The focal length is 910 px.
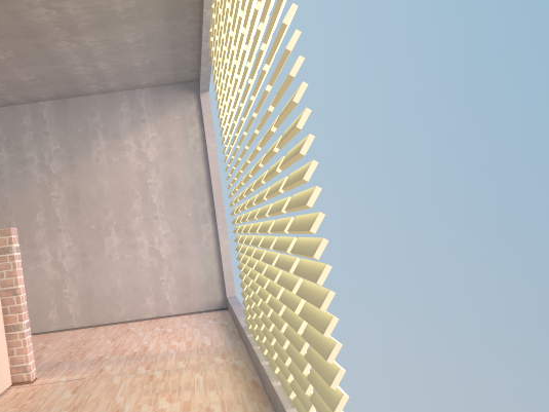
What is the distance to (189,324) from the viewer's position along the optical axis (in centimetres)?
868

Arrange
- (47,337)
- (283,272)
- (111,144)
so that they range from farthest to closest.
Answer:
1. (111,144)
2. (47,337)
3. (283,272)

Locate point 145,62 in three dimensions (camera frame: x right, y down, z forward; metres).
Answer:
(-1.18, -1.32, 8.31)

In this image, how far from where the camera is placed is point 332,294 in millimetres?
2249

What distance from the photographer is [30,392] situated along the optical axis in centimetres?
556

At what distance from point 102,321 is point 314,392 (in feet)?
23.5

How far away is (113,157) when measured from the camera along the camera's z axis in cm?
968

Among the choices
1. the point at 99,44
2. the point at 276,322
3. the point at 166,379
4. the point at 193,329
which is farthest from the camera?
the point at 193,329

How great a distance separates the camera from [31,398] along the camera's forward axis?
211 inches

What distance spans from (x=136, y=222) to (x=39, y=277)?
3.95 feet

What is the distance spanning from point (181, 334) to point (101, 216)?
7.56 feet

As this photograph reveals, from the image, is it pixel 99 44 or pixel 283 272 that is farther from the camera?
pixel 99 44

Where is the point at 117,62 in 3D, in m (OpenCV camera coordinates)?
(-1.41, -1.29, 8.12)

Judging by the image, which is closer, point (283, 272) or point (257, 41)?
point (257, 41)

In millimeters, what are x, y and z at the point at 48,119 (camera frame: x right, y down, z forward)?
(-2418, -927, 9627)

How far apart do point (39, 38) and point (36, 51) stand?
0.45 meters

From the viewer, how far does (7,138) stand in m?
9.59

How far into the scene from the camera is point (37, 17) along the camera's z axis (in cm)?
620

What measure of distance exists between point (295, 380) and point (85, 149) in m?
6.75

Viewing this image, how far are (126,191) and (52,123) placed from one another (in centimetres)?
108

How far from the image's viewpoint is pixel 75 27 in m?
6.62

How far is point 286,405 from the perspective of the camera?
3587 millimetres

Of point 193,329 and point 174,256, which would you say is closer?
point 193,329
